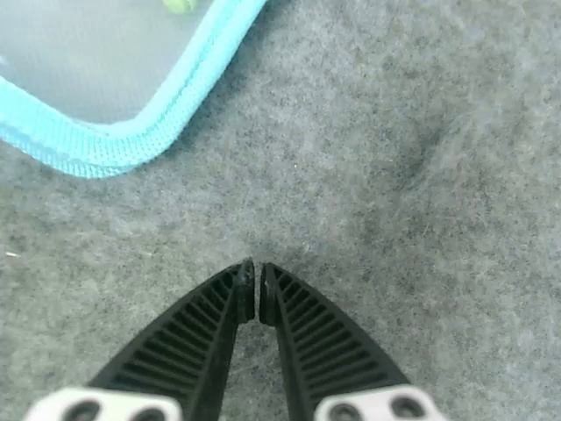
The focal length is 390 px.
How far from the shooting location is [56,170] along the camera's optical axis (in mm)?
124

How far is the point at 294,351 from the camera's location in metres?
0.088

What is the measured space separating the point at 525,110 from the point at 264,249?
0.119 meters

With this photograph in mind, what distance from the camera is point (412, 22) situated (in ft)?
0.502

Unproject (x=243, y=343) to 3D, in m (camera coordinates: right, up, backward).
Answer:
(-0.015, -0.044, -0.132)

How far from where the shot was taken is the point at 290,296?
0.370ft

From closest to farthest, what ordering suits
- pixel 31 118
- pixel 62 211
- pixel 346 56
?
pixel 31 118
pixel 62 211
pixel 346 56

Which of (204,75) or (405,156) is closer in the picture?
(204,75)

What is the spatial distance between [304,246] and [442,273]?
0.177 feet

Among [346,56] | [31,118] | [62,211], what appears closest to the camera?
[31,118]

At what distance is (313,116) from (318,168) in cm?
1.9

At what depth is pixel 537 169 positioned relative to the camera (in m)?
0.159

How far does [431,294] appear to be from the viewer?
14.7cm

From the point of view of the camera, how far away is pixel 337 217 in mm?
141

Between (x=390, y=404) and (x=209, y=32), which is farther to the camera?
(x=209, y=32)

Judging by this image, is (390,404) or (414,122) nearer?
(390,404)

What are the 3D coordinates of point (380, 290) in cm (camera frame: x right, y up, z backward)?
(3.3, -2.9, -14.3)

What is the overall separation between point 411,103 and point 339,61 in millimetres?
32

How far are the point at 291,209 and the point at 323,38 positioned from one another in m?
0.064

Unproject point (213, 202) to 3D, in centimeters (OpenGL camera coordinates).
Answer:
(-2.5, 0.3, -13.3)

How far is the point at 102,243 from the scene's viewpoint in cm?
12.6

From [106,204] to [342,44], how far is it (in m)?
0.100

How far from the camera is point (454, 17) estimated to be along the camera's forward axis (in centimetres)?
15.7
